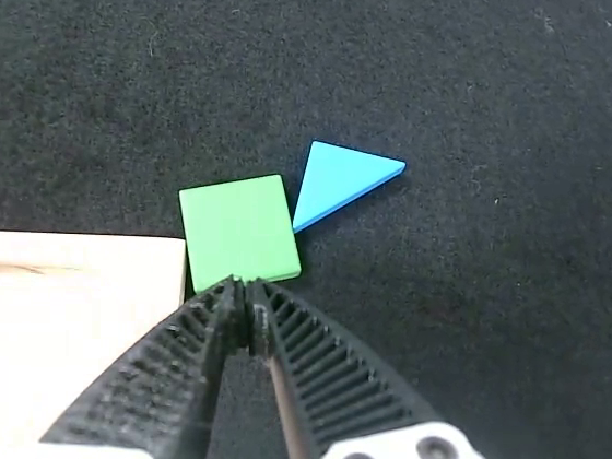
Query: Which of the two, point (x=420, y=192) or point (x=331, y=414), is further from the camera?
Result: point (x=420, y=192)
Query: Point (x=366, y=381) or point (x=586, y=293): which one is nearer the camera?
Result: point (x=366, y=381)
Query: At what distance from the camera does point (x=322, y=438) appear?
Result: ~3.2 inches
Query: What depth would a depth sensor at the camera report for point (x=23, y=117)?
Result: ~7.1 inches
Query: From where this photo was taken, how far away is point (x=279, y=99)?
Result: ~7.5 inches
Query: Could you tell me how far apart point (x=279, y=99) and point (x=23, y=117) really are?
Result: ~3.7 inches
